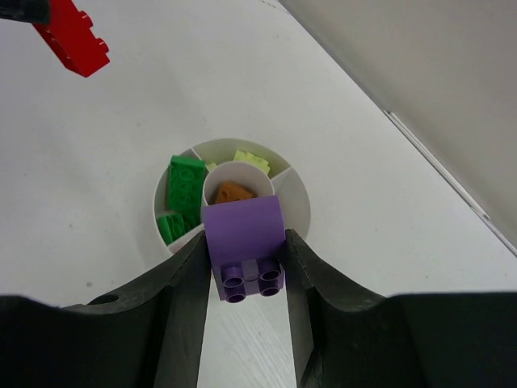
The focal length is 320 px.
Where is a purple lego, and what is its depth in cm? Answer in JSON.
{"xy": [245, 230], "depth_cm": 12.7}
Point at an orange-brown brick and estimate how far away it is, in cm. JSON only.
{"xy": [230, 191], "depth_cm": 30.6}
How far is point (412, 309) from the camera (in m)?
0.033
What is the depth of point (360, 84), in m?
0.561
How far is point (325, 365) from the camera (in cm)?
6.3
